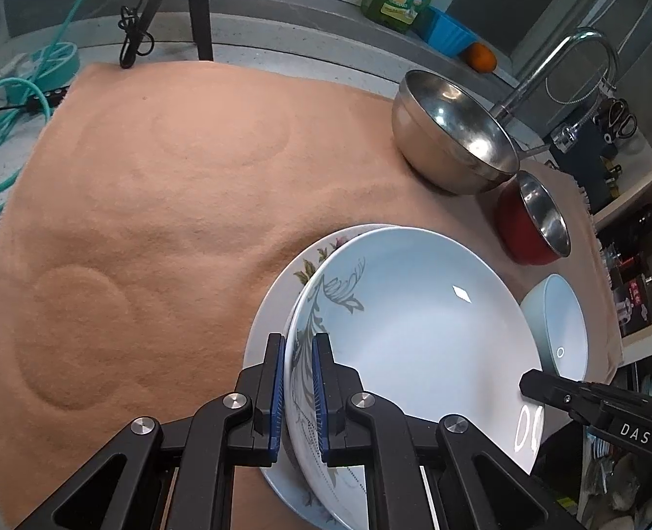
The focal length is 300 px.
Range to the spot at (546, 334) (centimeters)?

18.3

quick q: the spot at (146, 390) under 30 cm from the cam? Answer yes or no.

yes

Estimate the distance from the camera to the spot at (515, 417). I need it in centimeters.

15.3

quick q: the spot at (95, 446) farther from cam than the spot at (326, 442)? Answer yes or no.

yes

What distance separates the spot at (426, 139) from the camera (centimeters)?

22.5

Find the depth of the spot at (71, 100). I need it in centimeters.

16.3

